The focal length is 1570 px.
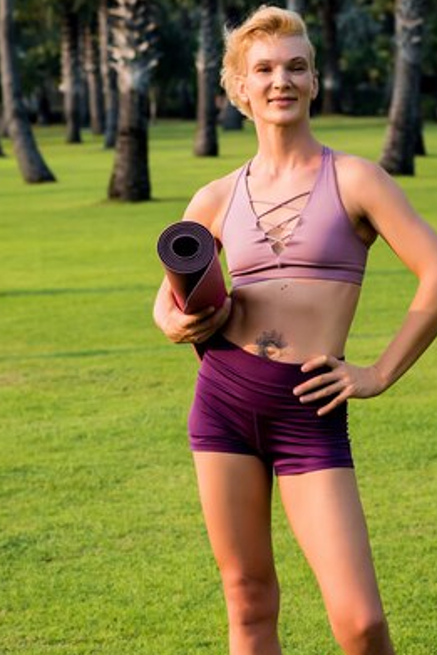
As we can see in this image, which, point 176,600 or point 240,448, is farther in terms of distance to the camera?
point 176,600

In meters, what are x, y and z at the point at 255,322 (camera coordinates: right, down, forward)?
(0.09, -0.01, 3.96)

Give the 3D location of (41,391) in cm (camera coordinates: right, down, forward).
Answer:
(-126, 45, 1120)

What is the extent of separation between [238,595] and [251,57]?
1387mm

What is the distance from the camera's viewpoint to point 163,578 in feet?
21.9

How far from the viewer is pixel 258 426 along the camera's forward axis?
155 inches

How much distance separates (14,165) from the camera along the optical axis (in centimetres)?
4698

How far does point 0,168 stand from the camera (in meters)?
45.1

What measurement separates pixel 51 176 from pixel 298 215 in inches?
1321

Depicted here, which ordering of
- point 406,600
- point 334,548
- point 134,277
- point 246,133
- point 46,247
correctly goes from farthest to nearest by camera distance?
point 246,133, point 46,247, point 134,277, point 406,600, point 334,548

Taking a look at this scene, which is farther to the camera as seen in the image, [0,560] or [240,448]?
[0,560]

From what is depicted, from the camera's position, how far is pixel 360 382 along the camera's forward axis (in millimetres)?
3870

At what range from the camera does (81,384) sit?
37.5 ft

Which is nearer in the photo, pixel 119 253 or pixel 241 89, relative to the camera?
pixel 241 89

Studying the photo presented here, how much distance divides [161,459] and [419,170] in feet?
92.4

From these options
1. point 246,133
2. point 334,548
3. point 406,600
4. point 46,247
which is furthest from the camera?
point 246,133

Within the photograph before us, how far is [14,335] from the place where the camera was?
1387cm

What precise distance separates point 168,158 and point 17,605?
40352mm

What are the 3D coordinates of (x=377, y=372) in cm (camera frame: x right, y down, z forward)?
(40, 11, 393)

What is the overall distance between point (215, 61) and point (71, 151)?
8.19 m

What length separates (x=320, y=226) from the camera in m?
3.92

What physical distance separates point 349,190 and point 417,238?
0.21 m

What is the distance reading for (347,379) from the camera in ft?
12.6
